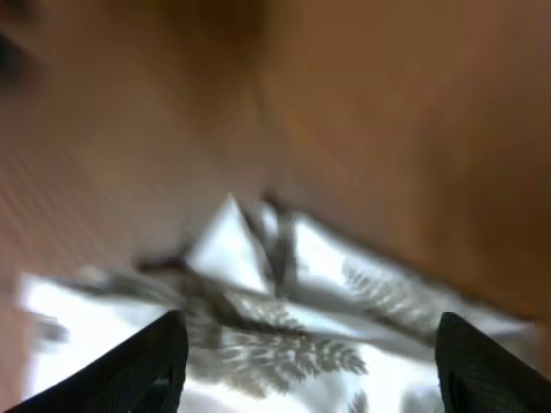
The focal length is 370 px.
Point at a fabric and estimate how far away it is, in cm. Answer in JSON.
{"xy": [310, 343], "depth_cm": 22.9}
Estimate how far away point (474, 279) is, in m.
0.216
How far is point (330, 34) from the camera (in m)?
0.248
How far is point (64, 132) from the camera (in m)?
0.278
